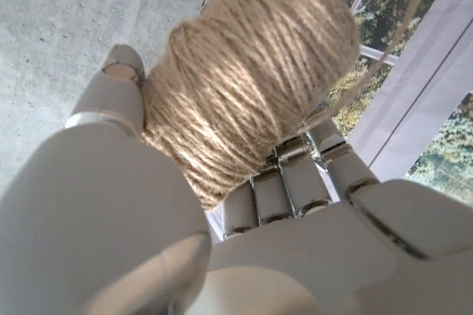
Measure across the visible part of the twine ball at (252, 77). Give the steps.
Actual span ≈ 5.9 cm
Edge pixels: (186, 20), (303, 122)
Span in the image = √((303 − 186)² + (122 − 20)²) = 155 px
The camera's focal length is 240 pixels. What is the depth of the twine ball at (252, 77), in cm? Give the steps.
Distance = focal length × actual span / span in the image = 240 × 5.9 / 155 = 9.1 cm
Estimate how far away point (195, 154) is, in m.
0.095
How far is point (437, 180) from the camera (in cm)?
32.7
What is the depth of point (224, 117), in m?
0.090
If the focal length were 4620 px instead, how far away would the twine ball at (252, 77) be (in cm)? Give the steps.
Distance = focal length × actual span / span in the image = 4620 × 5.9 / 155 = 175.9 cm
